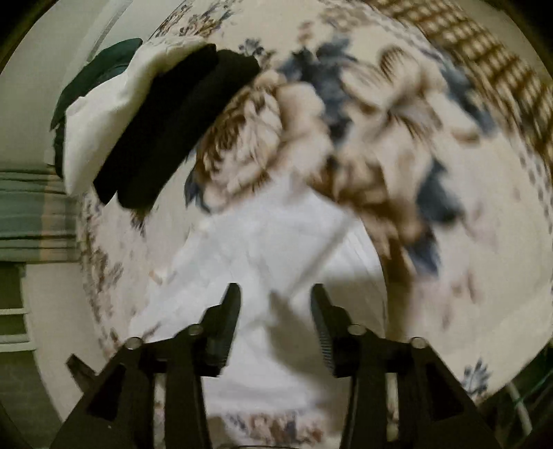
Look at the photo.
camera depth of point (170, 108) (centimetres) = 25.2
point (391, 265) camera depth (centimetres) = 16.8
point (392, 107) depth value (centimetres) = 15.5
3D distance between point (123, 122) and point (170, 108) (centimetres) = 7.9
